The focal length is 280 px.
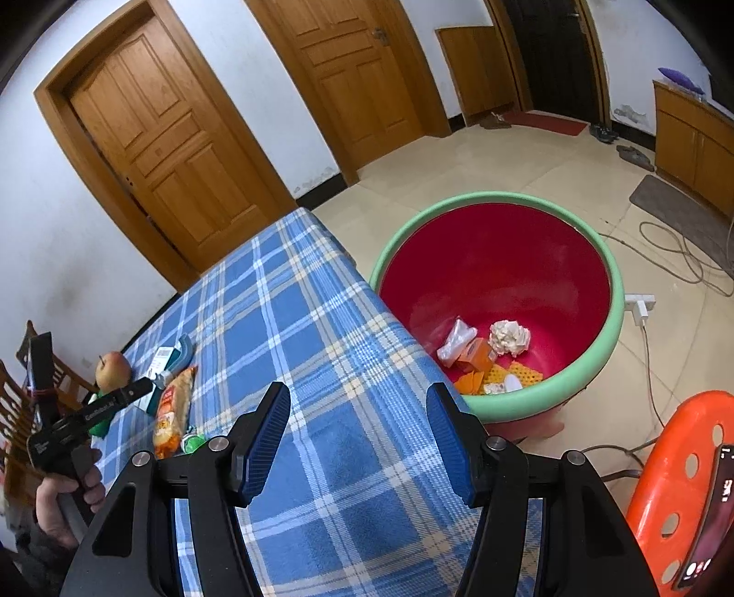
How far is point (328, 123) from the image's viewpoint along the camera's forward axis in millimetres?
1469

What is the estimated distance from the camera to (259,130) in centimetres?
130.8

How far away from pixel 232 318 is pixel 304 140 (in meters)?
1.586

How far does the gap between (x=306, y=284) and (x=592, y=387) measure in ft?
2.367

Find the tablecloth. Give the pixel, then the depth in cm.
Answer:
(293, 284), 29.0 cm

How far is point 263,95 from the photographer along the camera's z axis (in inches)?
46.57

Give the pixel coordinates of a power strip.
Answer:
(640,305)

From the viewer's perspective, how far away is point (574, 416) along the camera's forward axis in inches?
20.00

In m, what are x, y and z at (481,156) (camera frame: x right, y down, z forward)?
(0.746, -0.965, 1.440)

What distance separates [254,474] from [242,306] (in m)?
0.265

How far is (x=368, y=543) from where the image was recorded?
0.382 feet

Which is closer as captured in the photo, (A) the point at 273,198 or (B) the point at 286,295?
(B) the point at 286,295

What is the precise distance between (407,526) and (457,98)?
2.502 metres

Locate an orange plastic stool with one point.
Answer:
(679, 482)

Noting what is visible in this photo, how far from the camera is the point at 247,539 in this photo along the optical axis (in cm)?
13.6

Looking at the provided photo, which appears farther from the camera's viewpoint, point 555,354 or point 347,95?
point 347,95

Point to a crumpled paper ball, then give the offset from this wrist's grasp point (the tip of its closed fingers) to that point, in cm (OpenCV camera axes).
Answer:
[508, 337], offset (22.3, 0.1, 25.8)

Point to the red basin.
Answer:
(500, 257)

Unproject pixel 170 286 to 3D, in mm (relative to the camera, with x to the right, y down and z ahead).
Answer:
(-1271, -177, 1575)

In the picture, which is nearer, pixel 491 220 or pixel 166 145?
pixel 491 220

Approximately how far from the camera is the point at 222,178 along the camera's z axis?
5.107 ft

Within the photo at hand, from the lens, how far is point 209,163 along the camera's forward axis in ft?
4.786
